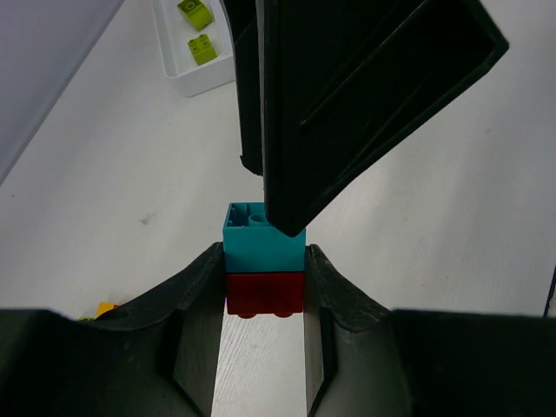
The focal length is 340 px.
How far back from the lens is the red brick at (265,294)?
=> 0.13m
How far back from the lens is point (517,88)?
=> 0.39m
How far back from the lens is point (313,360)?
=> 0.09m
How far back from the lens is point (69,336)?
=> 0.04m
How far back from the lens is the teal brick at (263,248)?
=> 0.13m
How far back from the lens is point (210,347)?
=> 0.11m
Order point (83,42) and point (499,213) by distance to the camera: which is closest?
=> point (499,213)
